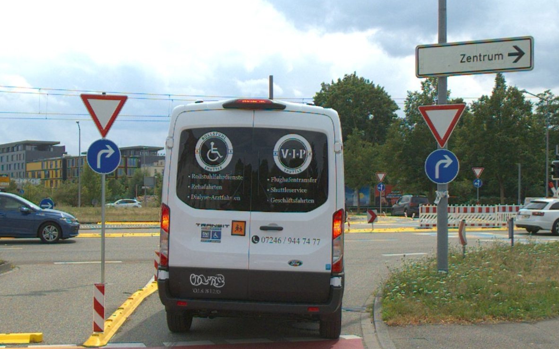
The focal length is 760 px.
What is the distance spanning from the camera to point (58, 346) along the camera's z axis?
773 cm

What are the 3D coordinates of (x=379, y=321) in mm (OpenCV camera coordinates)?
(1284, 1803, 9861)

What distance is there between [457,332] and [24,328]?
5033mm

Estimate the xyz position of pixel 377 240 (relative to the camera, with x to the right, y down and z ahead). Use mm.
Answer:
(3328, 2142, 26180)

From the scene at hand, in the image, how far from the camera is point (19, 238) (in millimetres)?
24220

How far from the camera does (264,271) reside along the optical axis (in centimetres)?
767

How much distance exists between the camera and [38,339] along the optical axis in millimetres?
7975

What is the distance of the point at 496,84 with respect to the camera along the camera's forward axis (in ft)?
230

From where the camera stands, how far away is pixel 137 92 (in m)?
13.4

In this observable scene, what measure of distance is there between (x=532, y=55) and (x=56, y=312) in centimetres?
875

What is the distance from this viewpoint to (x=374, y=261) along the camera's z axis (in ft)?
61.3

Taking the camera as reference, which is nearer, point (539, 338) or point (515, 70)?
point (539, 338)

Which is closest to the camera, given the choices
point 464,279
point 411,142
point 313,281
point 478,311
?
point 313,281

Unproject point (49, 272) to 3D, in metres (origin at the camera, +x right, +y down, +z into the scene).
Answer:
(-4.55, 1.85, 14.95)

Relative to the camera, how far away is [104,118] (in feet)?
44.0

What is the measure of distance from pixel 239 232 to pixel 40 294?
5480 millimetres

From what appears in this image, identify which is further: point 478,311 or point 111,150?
point 111,150

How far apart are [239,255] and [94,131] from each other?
6967 mm

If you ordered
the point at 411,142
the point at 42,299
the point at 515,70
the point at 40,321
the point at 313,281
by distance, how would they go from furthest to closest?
the point at 411,142 > the point at 515,70 > the point at 42,299 > the point at 40,321 > the point at 313,281

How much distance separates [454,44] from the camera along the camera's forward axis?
13.8m

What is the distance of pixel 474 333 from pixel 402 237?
1849cm

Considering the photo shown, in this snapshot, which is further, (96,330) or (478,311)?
(478,311)

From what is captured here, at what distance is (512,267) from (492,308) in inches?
217
